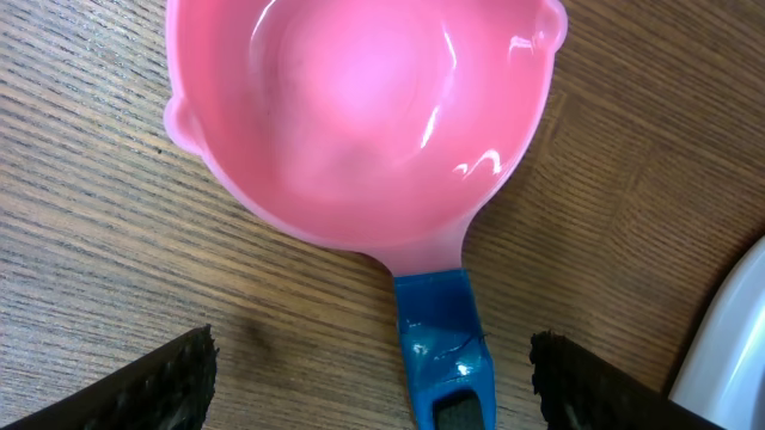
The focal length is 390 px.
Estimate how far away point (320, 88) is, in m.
0.10
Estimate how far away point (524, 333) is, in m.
0.13
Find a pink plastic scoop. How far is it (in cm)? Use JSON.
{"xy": [354, 111], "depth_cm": 10.5}
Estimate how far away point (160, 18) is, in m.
0.10
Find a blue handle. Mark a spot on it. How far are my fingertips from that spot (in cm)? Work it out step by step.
Where the fingertips would meet: pixel (379, 353), depth ≈ 9.5 cm
Blue handle: pixel (447, 358), depth ≈ 10.0 cm
Ahead = object depth - fingertip depth = 10.0 - 9.5 = 0.5 cm
Right of the fingertips ≈ 1.8 cm
Down from the fingertips ≈ 0.3 cm
Distance = √(ahead² + right² + down²) = √(0.5² + 1.8² + 0.3²) = 1.9 cm
